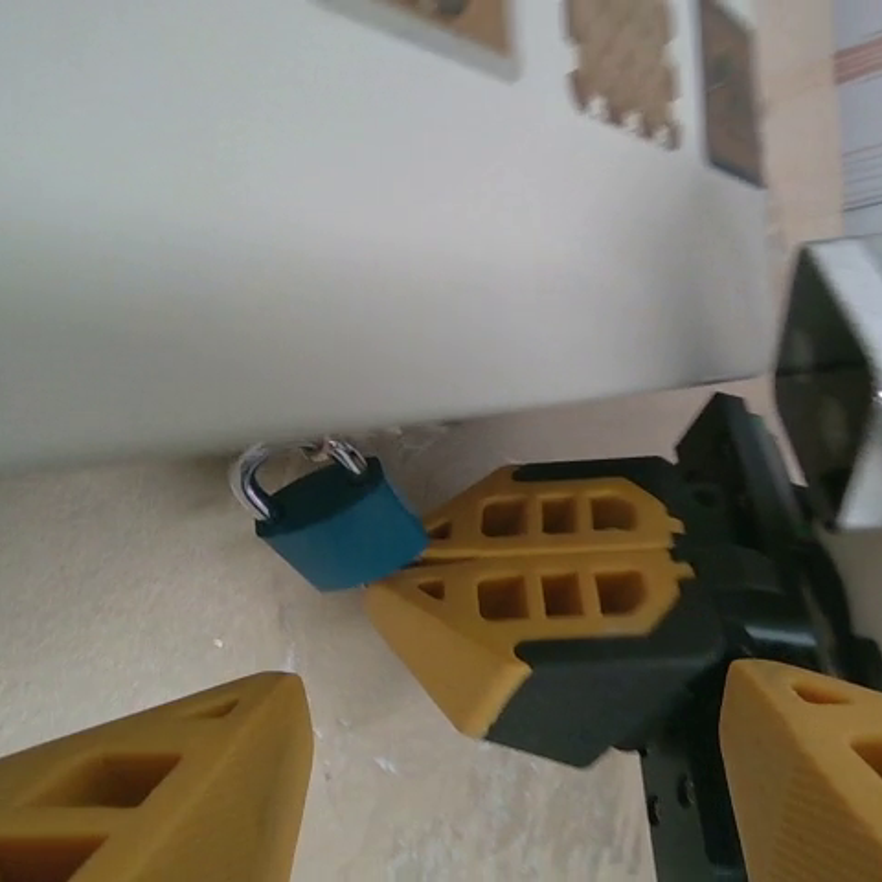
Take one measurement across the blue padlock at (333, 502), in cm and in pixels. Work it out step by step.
Physical span ≈ 2.5 cm
Opposite edges: (270, 547), (383, 469)
Span in the image = √((383 - 270)² + (547 - 469)²) = 137 px
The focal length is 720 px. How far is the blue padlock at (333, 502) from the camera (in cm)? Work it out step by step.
Distance from the camera = focal length · physical span / span in the image = 720 · 2.5 / 137 = 13.1 cm
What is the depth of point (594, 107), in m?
0.123
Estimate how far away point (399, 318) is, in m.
0.096
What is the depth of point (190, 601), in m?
0.152
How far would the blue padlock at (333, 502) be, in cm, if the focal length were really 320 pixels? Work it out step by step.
Distance from the camera = focal length · physical span / span in the image = 320 · 2.5 / 137 = 5.8 cm
